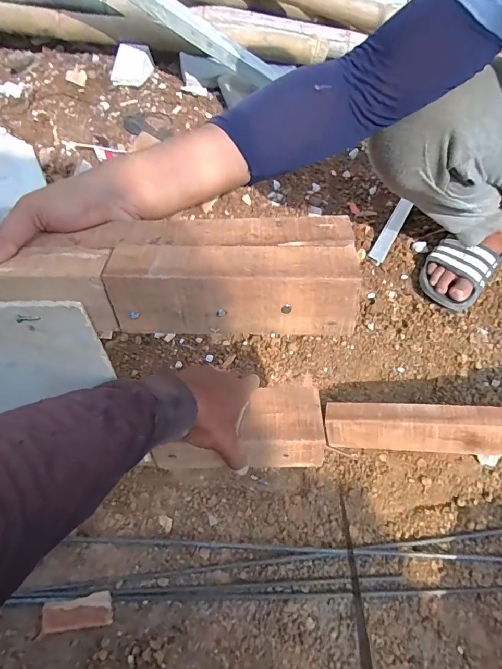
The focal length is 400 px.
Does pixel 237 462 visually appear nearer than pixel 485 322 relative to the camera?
Yes

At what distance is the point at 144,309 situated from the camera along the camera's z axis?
309 millimetres

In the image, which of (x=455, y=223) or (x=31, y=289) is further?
(x=455, y=223)

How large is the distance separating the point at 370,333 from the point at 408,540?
32.9cm

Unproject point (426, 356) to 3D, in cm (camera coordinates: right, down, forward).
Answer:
(30.3, 3.7, 70.1)

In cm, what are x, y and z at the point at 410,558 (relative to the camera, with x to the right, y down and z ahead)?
(21.7, 30.5, 55.4)

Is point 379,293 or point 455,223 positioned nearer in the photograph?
point 455,223

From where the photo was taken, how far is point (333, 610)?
525 mm

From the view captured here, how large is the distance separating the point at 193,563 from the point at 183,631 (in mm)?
74

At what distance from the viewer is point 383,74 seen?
0.41m

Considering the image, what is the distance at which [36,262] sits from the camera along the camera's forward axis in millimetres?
303

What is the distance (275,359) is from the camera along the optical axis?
27.31 inches

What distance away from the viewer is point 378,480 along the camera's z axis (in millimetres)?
605

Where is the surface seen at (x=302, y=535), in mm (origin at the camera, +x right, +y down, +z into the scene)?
(71, 282, 567)

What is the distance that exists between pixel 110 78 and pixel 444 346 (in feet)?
3.18

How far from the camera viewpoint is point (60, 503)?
0.26 meters

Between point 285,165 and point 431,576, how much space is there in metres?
0.55

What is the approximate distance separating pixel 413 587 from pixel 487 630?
95 mm

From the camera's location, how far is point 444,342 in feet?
2.35

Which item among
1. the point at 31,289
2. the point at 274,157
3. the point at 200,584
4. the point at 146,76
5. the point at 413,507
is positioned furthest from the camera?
the point at 146,76

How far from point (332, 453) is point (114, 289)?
0.46 meters

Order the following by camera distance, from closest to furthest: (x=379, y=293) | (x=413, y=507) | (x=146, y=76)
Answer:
(x=413, y=507) < (x=379, y=293) < (x=146, y=76)

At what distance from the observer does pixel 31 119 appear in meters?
0.94
